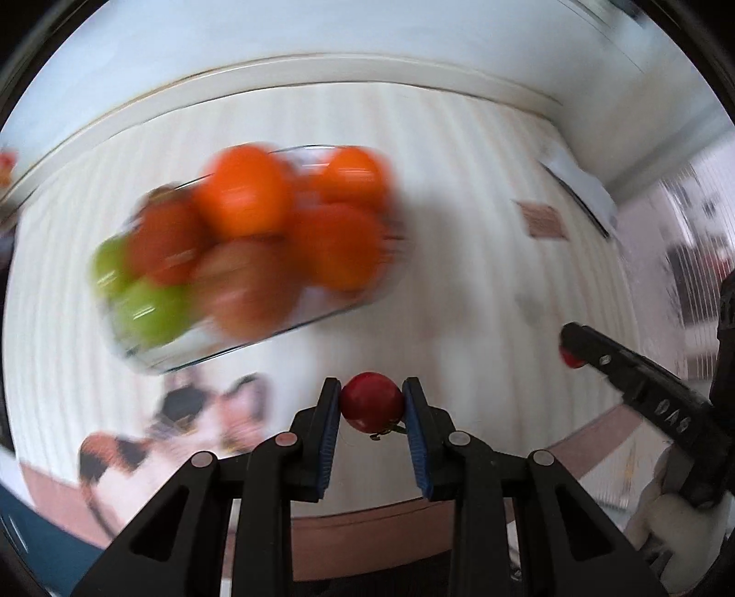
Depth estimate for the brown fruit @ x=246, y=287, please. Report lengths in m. About 0.147 m from the camera.
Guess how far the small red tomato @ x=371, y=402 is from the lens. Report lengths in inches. The camera is 4.5 in from the small red tomato @ x=371, y=402.
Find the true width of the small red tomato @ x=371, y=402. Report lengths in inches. Around 1.0 in, I'd say.
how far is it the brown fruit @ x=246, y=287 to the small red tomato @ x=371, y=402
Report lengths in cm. It's about 9.3 cm.
